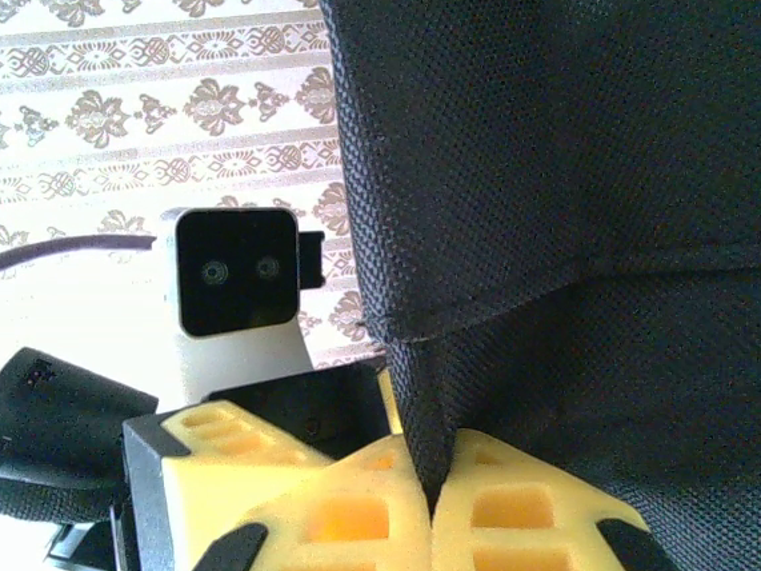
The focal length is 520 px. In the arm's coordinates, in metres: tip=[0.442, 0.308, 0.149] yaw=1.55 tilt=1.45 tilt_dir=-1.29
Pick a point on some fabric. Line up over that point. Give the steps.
Fabric: pixel (567, 336)
Where the gripper would land: (678, 425)
Offset right in the picture: about -0.017 m
Offset up in the picture: about 0.010 m
Picture right, in the arm's axes = (cos(yaw), sin(yaw)) = (cos(1.55), sin(1.55)) = (0.021, 1.000)
Picture up, in the arm's axes = (-sin(yaw), cos(yaw)) = (-1.000, 0.021)
Move = offset right * picture right + offset up * picture up = -0.017 * (0.021, 1.000) + 0.010 * (-1.000, 0.021) = (-0.010, -0.017) m
Goal = tip + move = (0.442, 0.308) + (-0.010, -0.017) = (0.432, 0.291) m
Distance to move = sqrt((-0.010)^2 + (-0.017)^2) = 0.01972 m
Lined up before moving (within 0.02 m)? 0.01972 < 0.02, so yes
